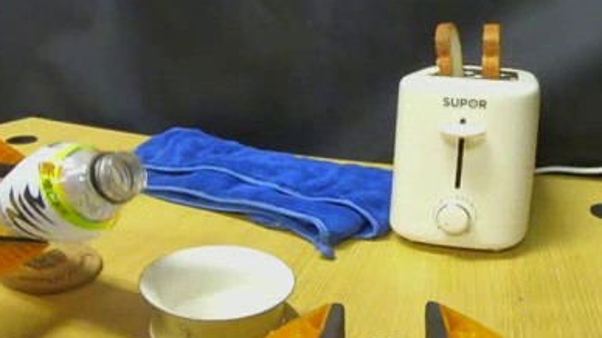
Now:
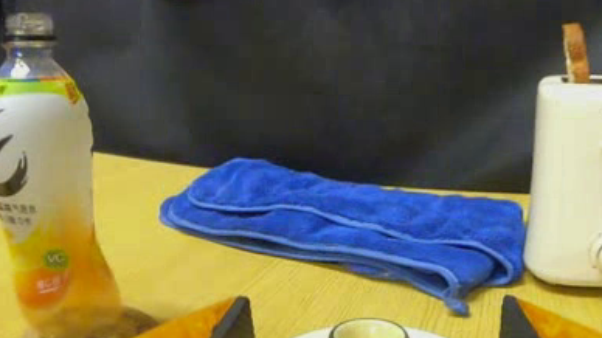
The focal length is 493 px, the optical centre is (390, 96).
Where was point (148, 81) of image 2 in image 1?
[107, 57]
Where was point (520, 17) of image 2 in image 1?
[425, 12]
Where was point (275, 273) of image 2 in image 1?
[192, 221]
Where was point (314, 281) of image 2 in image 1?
[220, 227]
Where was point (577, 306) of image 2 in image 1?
[427, 262]
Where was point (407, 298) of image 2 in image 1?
[289, 243]
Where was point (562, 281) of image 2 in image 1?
[416, 238]
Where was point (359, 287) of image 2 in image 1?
[253, 232]
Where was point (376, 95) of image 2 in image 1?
[299, 76]
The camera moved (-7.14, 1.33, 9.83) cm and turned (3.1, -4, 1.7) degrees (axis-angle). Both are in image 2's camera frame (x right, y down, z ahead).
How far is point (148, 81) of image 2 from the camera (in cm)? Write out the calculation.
Same point in image 1: (107, 57)
Lens distortion: too large to triangulate
Depth ≈ 83.1 cm
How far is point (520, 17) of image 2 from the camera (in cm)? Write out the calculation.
Same point in image 1: (425, 12)
Lens distortion: too large to triangulate
Depth ≈ 62.3 cm
